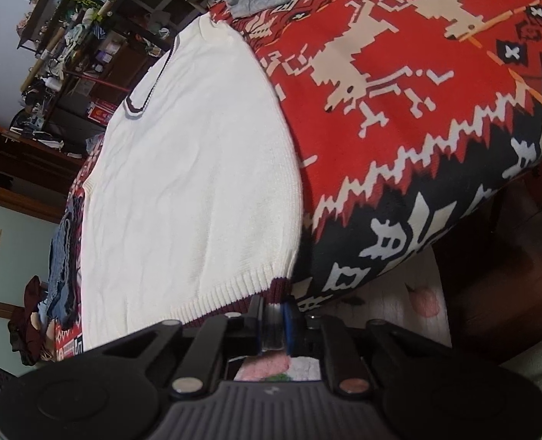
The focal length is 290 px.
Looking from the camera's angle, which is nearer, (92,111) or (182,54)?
(182,54)

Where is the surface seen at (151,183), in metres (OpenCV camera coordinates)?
(-0.137, -0.043, 0.306)

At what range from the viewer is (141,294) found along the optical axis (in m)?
0.256

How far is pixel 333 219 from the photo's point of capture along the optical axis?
0.529 ft

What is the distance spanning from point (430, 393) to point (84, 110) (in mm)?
2735

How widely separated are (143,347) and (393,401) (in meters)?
0.069

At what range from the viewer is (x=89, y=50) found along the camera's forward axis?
1328 mm

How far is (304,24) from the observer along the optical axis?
0.237m

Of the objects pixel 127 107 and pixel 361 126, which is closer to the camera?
pixel 361 126

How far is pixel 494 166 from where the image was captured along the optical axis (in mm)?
113

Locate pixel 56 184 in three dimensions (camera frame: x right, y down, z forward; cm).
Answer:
(-222.2, -40.0, 233.1)

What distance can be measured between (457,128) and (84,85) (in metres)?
2.147

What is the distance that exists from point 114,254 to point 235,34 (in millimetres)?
315

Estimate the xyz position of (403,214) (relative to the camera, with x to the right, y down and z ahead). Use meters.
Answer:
(0.070, -0.003, 0.140)

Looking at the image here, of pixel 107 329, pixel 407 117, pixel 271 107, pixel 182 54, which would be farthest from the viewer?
pixel 182 54

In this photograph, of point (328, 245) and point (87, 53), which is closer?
point (328, 245)

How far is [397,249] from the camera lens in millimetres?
148

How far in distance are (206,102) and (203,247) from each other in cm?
16.0

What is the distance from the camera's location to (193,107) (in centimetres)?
30.0

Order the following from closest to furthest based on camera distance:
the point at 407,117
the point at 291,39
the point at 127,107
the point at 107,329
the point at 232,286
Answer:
the point at 407,117 → the point at 232,286 → the point at 291,39 → the point at 107,329 → the point at 127,107

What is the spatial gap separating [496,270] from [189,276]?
2.443 feet

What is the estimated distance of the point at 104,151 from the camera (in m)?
0.512

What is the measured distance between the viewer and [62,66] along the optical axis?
1299 millimetres
